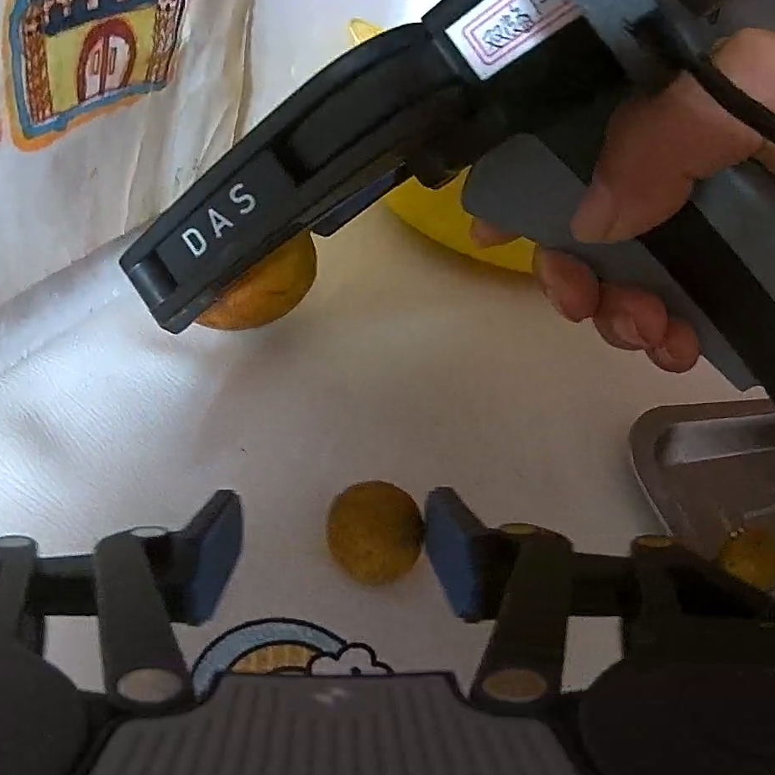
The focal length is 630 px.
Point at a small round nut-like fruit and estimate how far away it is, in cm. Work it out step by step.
Position in the image: (375, 524)
Edges: (375, 481), (375, 584)
Apparent span = 584 - 481 = 103 px
Real span ≈ 2.8 cm
Depth = focal length · real span / apparent span = 630 · 2.8 / 103 = 17.1 cm
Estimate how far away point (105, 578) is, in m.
0.081
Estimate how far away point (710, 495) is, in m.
0.214
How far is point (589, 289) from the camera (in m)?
0.142
